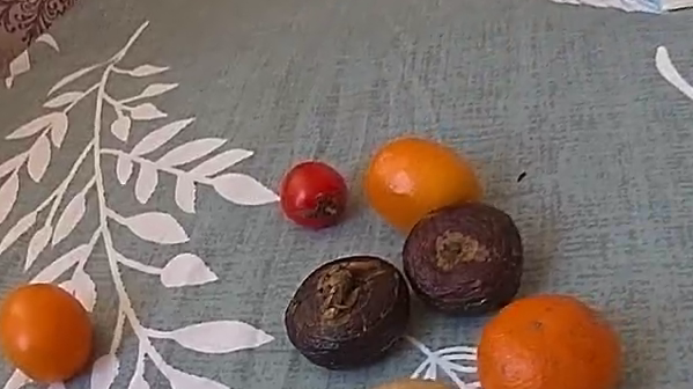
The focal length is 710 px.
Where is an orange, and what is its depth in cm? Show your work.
Pixel: (545, 351)
Opposite edges: (478, 361), (620, 361)
Size in pixels = 620 - 478 = 142 px
Real size: about 3.9 cm
Distance = focal length * real size / size in pixels = 710 * 3.9 / 142 = 19.5 cm
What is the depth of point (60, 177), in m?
0.366
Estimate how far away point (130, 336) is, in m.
0.268
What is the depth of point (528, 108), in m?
0.314
